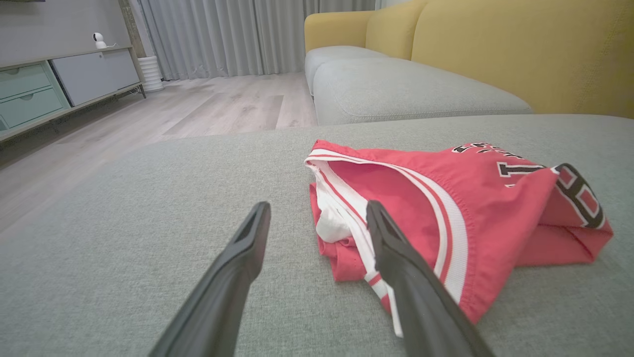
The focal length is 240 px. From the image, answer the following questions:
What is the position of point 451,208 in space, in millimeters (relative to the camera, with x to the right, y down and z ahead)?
(94, 13, 168)

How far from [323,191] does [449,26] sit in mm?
1282

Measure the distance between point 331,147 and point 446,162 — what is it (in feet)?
0.331

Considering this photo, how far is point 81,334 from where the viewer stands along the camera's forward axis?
14.8 cm

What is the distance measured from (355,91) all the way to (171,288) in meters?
0.704

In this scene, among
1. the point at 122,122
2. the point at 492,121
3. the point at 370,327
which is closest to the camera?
the point at 370,327

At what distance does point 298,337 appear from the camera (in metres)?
0.143

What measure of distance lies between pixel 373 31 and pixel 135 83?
2.279 meters

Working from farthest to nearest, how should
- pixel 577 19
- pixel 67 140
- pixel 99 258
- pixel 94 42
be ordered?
pixel 94 42 → pixel 67 140 → pixel 577 19 → pixel 99 258

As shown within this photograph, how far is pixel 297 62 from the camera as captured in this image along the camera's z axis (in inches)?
128.54

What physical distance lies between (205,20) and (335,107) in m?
3.241

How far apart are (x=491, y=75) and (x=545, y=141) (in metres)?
0.694

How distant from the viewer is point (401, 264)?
76 millimetres

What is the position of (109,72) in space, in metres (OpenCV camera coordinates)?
(-1.711, -0.971, 1.923)

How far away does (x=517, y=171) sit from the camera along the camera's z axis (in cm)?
18.1

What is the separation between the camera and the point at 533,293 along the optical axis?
15.5cm

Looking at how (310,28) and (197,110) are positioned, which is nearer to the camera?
(197,110)

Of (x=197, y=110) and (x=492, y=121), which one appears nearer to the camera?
(x=492, y=121)

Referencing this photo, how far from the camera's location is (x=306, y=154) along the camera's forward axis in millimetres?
321

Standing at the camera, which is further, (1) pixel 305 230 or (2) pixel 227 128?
(2) pixel 227 128

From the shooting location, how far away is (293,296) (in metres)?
0.163

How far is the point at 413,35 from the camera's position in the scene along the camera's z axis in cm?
145.8

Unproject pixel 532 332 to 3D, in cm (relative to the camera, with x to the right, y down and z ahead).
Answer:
(13.0, 8.6, 14.0)
